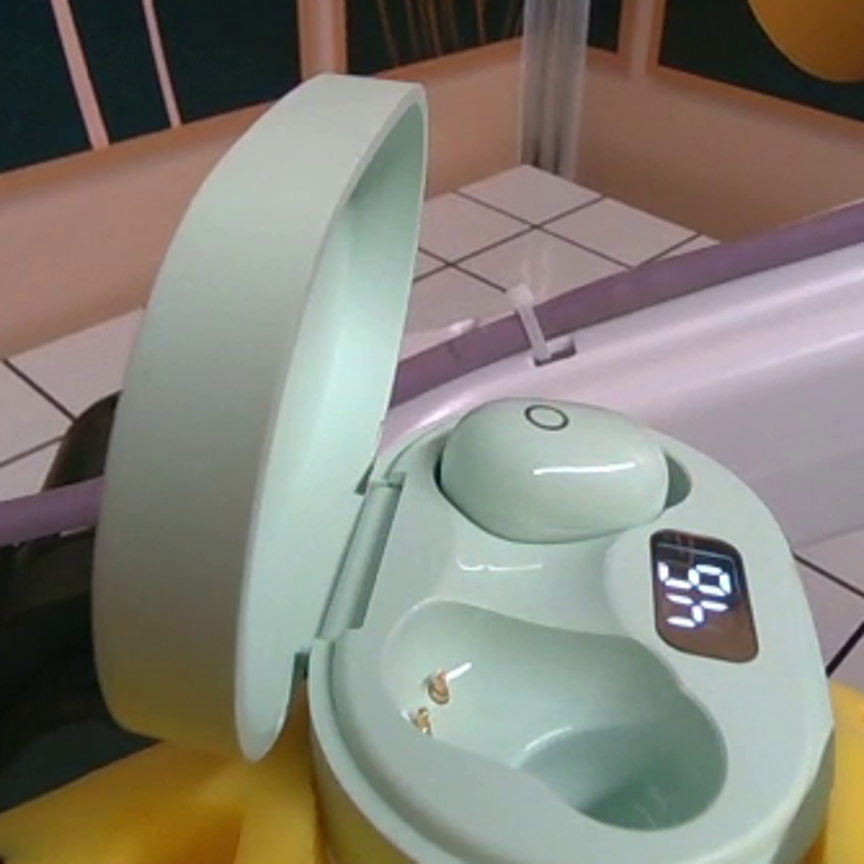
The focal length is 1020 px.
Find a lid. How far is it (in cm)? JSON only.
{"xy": [259, 388], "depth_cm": 5.6}
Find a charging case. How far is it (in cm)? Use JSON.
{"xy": [640, 769], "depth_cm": 7.5}
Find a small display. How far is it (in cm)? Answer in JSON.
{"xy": [700, 581], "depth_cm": 8.6}
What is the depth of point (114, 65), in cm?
63.2
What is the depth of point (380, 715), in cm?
6.9
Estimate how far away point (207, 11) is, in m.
0.667
